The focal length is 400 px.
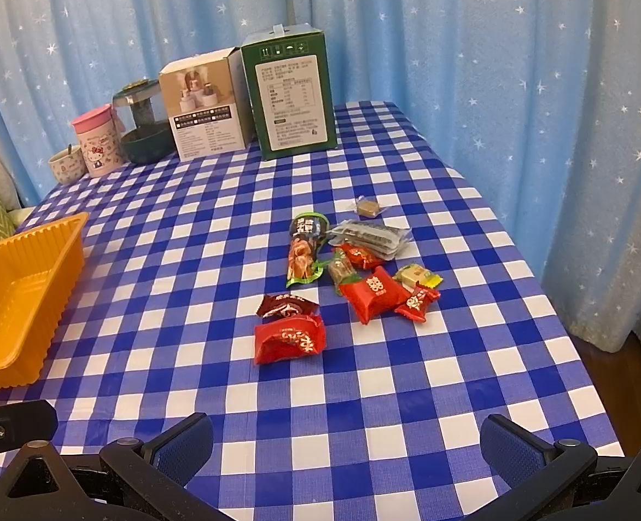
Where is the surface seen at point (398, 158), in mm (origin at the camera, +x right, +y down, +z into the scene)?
(119, -162, 623)

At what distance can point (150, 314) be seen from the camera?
0.43 m

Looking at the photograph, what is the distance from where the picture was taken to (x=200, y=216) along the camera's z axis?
0.57m

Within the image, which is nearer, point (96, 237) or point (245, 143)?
point (96, 237)

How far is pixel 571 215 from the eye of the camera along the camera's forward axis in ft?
3.32

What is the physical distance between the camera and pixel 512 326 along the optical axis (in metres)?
0.34

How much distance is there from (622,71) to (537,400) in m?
0.86

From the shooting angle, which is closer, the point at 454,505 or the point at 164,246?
the point at 454,505

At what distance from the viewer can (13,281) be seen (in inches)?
20.82

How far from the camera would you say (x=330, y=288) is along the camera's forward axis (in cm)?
41.9

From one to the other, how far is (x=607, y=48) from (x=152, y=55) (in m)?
1.12

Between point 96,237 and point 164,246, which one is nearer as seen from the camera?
point 164,246

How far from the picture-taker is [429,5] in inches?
29.87

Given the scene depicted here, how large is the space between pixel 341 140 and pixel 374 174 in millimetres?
159

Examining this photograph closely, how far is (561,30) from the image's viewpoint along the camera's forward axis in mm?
723

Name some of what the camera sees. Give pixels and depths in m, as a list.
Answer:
- dark red candy [285,305]: 0.385 m
- red packet [288,342]: 0.341 m
- long green-ended snack [303,255]: 0.437 m
- grey bar [373,236]: 0.444 m

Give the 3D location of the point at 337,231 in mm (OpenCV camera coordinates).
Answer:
(19, -32, 461)

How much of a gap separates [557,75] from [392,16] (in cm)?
41.3
